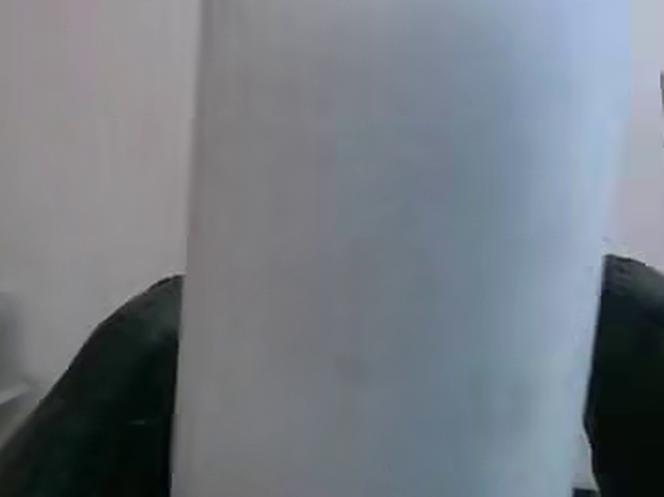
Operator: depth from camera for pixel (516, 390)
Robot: approx. 6.1 centimetres
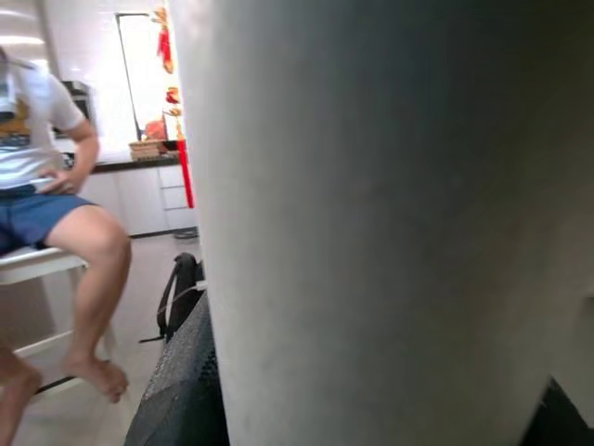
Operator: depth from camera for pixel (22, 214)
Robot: approx. 96.9 centimetres
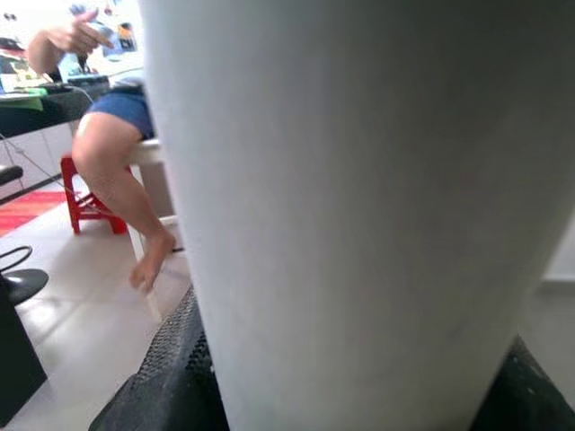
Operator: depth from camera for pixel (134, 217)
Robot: approx. 104.2 centimetres
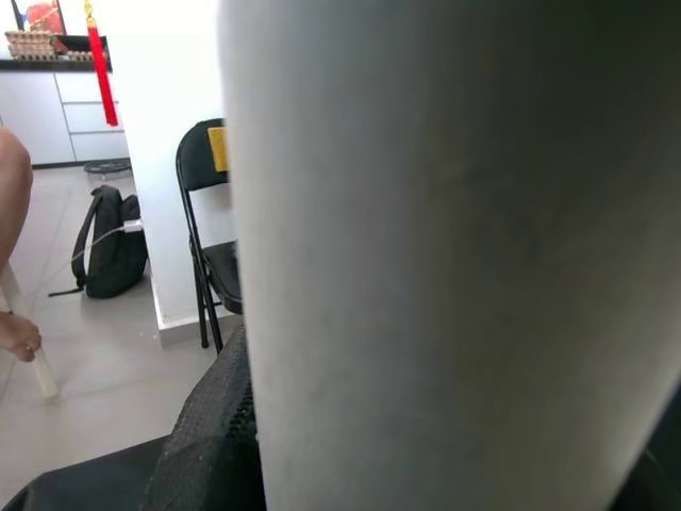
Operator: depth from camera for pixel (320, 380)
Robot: approx. 5.7 centimetres
